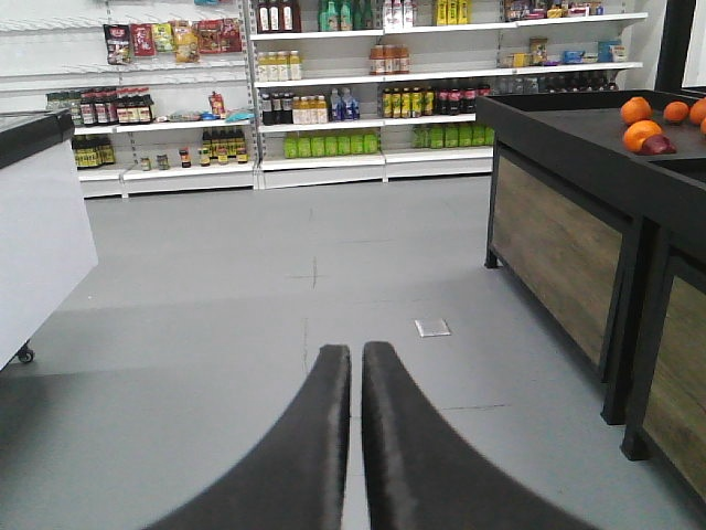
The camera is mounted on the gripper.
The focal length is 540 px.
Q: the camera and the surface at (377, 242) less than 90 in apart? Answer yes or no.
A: no
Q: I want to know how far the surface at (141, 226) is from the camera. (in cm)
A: 328.8 cm
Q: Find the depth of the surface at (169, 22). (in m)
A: 3.834 m
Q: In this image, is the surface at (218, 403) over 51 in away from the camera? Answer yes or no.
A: yes
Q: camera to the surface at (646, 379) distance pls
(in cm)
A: 125.5 cm
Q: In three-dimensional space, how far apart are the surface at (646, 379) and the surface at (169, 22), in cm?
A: 372.9 cm
